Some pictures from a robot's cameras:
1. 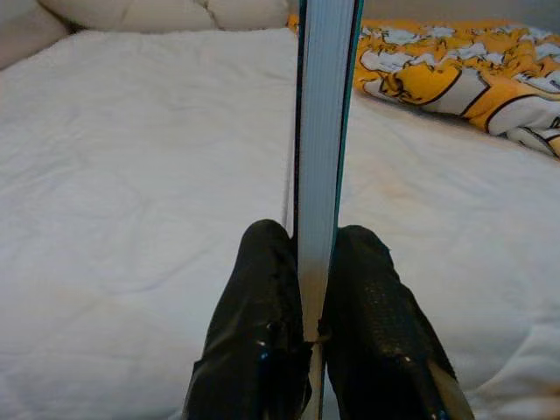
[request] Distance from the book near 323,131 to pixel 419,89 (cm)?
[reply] Around 57.7 cm, point to point.
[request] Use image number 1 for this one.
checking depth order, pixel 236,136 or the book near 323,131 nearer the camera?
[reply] The book near 323,131 is nearer the lens.
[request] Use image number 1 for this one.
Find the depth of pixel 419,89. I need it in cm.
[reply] I'd say 57.0 cm.
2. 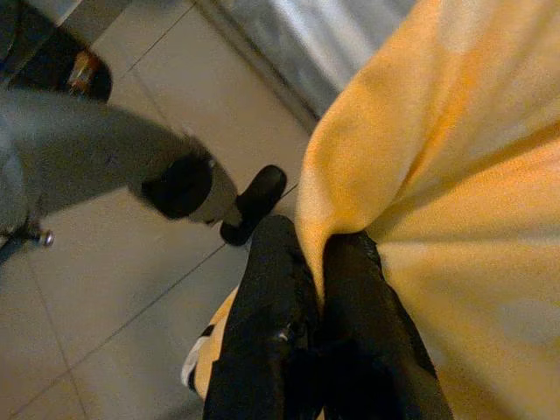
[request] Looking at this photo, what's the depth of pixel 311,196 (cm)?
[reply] 6.8 cm.
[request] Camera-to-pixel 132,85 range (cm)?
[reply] I'd say 89.0 cm.
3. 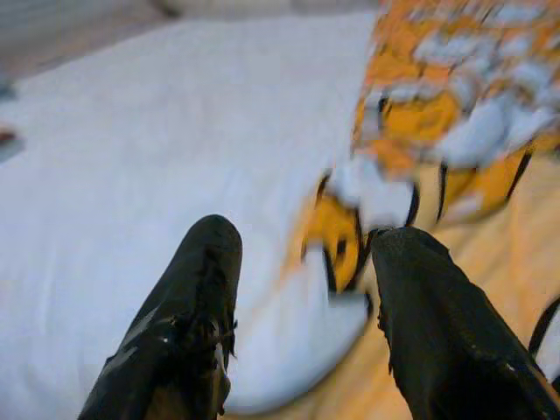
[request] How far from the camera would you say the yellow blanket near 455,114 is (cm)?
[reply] 38.5 cm or so.
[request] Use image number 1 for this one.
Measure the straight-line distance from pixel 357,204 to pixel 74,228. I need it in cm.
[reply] Roughly 30.3 cm in a straight line.
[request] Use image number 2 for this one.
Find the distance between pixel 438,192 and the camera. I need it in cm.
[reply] Approximately 8.1 cm.
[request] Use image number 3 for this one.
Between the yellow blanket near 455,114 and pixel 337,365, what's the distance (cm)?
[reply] Somewhere around 30.9 cm.
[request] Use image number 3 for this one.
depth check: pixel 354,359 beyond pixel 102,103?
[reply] no
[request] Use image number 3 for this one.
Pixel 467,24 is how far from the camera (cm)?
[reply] It's roughly 67.0 cm from the lens.
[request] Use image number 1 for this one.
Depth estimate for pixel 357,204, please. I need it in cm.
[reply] 40.5 cm, roughly.
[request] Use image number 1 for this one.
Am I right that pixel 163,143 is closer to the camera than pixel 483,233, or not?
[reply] no
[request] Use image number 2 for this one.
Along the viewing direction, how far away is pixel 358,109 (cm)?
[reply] Roughly 6.8 cm.
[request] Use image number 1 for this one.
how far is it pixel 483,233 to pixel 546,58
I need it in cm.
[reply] Around 77.3 cm.
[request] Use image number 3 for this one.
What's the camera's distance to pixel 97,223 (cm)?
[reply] The camera is 33.1 cm from pixel 97,223.
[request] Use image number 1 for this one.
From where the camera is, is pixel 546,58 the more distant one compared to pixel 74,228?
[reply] yes
